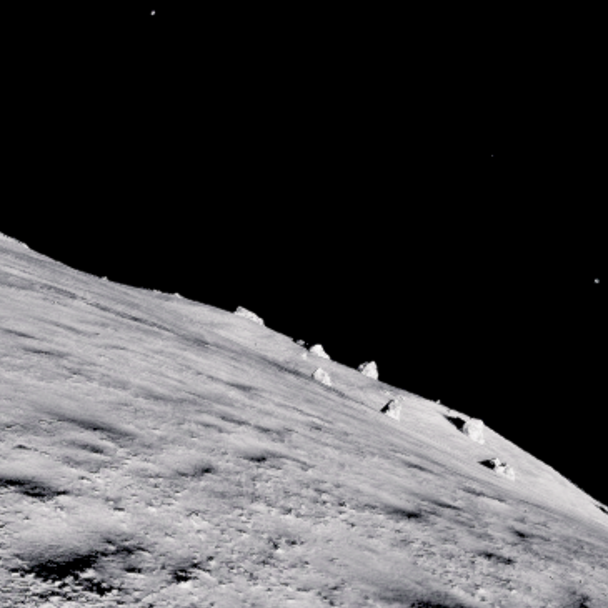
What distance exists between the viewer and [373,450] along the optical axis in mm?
11266

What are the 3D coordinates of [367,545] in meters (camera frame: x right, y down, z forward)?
(0.67, 2.65, 5.72)

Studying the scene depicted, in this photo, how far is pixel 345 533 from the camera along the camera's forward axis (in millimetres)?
5810

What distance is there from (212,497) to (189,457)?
0.99m

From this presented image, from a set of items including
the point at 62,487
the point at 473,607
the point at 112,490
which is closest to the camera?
the point at 62,487

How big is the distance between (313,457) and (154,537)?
484 cm

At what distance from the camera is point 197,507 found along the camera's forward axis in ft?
16.0

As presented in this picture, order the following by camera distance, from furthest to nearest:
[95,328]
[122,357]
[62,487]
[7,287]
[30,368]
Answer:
[7,287], [95,328], [122,357], [30,368], [62,487]

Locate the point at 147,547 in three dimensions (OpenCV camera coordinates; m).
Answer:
(-1.21, 1.90, 3.82)

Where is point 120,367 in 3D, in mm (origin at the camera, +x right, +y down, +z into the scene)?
(-3441, 1212, 9491)

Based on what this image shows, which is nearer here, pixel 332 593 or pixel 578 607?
pixel 332 593

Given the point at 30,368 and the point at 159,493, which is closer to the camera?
the point at 159,493

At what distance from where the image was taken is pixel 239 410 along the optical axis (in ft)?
32.5

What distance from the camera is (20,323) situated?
971 centimetres

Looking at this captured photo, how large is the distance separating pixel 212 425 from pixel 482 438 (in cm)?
7587

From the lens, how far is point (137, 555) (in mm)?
3651

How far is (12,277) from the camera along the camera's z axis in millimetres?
15594

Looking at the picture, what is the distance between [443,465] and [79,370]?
9551mm

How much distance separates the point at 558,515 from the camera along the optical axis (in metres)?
13.7

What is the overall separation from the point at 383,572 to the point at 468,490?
21.6 ft

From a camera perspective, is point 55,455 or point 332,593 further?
point 55,455

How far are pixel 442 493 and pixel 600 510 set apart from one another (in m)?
85.1

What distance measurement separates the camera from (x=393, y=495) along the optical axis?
825 centimetres
